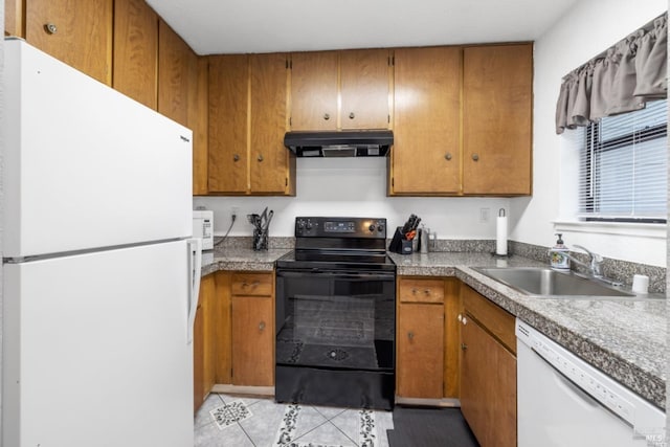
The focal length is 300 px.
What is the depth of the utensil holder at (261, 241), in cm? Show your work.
Edges: (260, 229), (260, 250)
Real size ≈ 17.6 cm
Apparent size = 250 - 229 = 21 px
Depth = focal length · real size / apparent size = 300 · 17.6 / 21 = 251.4 cm
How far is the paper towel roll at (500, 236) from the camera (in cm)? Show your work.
Edges: (501, 216), (501, 255)
Real size ≈ 28.3 cm
Apparent size = 255 - 216 = 39 px
Depth = focal length · real size / apparent size = 300 · 28.3 / 39 = 217.7 cm
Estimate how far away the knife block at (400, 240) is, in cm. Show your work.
Edges: (400, 226), (400, 254)
Real size ≈ 20.8 cm
Apparent size = 254 - 226 = 28 px
Depth = focal length · real size / apparent size = 300 · 20.8 / 28 = 222.9 cm
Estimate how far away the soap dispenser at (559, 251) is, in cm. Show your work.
Edges: (557, 233), (562, 270)
Real size ≈ 20.7 cm
Apparent size = √((562 - 557)² + (270 - 233)²) = 37 px
Depth = focal length · real size / apparent size = 300 · 20.7 / 37 = 167.8 cm
